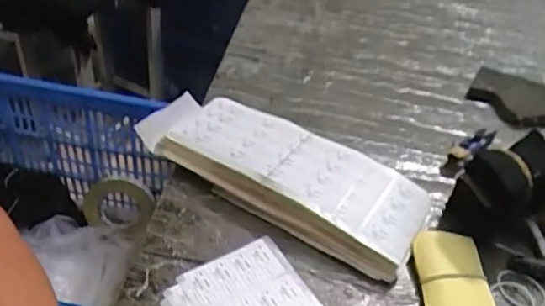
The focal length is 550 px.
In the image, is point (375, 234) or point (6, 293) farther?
point (375, 234)

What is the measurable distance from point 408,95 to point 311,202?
26.8 cm

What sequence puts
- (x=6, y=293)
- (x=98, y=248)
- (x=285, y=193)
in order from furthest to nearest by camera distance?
(x=98, y=248)
(x=285, y=193)
(x=6, y=293)

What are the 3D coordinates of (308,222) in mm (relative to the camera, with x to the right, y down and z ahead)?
(32, 63, 504)

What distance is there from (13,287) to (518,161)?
418 millimetres

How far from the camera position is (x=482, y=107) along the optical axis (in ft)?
2.329

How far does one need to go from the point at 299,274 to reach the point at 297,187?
0.078 meters

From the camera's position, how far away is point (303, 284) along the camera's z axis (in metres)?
0.480

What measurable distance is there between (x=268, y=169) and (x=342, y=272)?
0.377ft

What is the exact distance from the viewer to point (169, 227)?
19.97 inches

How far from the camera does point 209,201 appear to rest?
536mm

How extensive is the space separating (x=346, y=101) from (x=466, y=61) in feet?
0.685

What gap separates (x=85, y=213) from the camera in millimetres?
1078

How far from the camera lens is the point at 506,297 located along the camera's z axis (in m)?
0.493

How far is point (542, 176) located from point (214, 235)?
299 millimetres

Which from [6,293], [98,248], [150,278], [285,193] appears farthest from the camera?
[98,248]

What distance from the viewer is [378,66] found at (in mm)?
754

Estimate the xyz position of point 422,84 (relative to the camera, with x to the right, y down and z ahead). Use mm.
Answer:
(201, -92, 743)

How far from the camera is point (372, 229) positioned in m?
0.498

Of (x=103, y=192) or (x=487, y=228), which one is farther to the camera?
(x=103, y=192)

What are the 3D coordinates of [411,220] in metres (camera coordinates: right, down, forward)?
(0.130, 0.063, 0.518)

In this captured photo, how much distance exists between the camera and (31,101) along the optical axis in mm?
934

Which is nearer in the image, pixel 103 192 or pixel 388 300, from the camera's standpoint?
pixel 388 300
